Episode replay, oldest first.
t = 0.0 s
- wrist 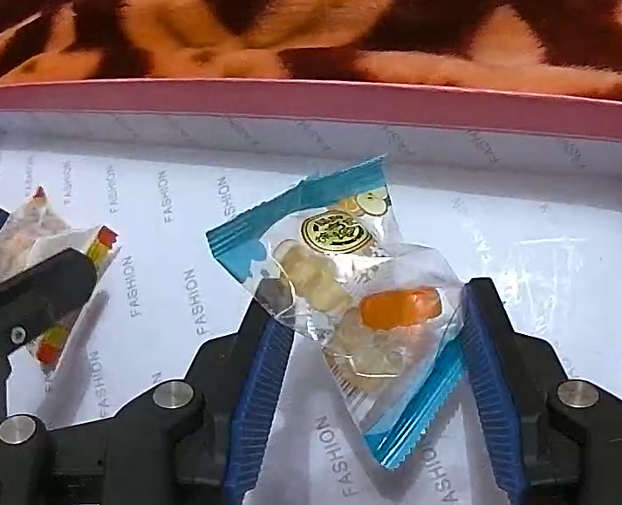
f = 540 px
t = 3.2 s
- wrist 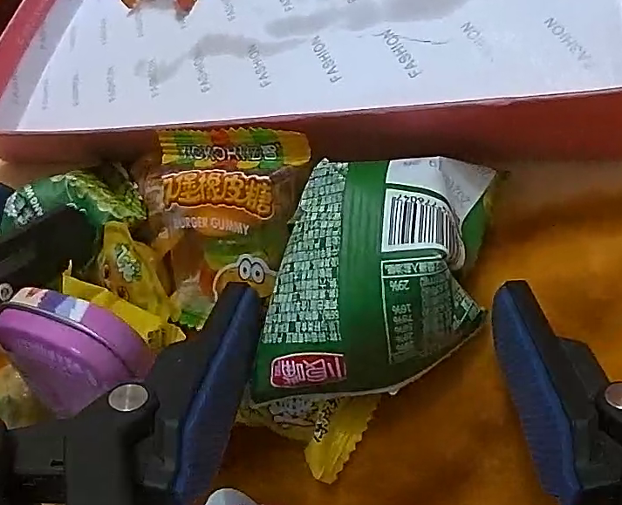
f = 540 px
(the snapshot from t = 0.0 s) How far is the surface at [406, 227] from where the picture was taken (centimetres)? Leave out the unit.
15.7
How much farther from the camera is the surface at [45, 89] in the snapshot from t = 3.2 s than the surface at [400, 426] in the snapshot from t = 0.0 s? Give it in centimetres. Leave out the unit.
13.6
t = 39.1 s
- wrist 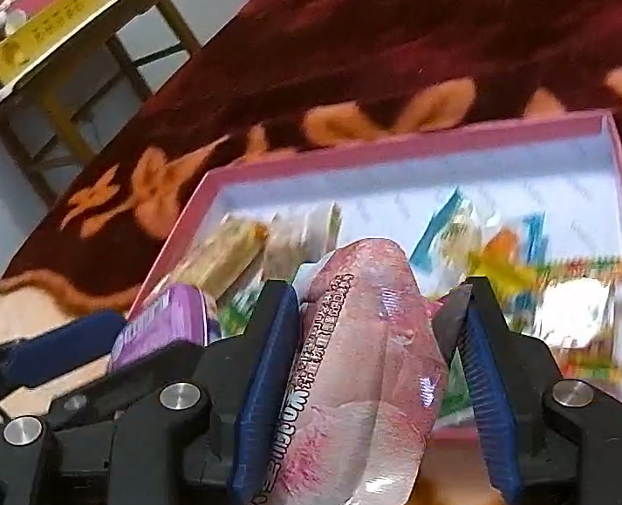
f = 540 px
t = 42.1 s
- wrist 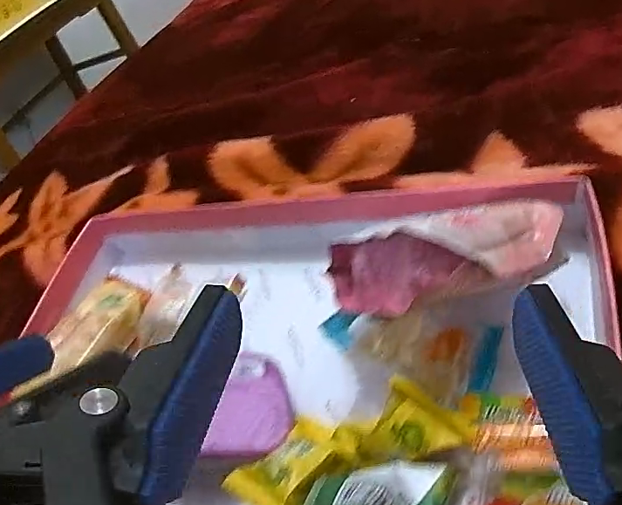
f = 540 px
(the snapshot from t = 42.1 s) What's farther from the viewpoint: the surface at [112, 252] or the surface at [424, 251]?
surface at [112, 252]
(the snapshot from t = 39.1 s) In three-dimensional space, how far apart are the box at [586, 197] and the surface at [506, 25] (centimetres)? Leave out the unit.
25.3
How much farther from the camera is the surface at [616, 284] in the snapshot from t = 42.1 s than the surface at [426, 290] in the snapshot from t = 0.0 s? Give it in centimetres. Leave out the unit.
8.7
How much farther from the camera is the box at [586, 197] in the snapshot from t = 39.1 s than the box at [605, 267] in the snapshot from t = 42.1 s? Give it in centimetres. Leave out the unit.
9.2
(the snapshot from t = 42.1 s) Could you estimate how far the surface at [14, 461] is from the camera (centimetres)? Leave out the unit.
7.5
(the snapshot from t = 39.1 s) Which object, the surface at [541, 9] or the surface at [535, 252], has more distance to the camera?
surface at [541, 9]
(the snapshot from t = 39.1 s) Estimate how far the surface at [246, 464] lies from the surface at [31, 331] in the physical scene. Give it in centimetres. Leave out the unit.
45.0
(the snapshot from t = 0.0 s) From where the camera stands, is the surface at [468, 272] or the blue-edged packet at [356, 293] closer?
blue-edged packet at [356, 293]
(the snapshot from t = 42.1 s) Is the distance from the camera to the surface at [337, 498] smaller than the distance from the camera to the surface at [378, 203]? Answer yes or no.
yes
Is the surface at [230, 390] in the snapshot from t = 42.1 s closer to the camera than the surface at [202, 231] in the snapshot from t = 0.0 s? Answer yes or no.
no
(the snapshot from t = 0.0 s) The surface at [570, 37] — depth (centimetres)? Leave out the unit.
18.1
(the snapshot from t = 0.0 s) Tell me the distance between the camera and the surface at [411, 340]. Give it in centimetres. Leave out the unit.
10.9
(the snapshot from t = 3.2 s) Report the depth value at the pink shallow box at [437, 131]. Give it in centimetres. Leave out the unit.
12.2
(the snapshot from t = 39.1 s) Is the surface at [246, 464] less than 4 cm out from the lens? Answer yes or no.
no
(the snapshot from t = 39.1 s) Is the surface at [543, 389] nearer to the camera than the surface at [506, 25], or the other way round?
surface at [543, 389]
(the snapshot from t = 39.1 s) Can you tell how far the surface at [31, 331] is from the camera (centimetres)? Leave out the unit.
44.8
